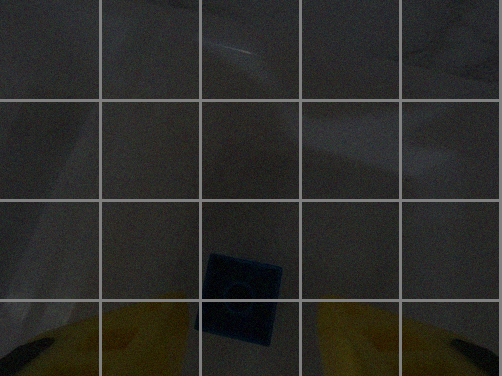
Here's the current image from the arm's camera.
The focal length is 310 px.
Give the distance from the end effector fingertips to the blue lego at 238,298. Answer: 3.9 cm
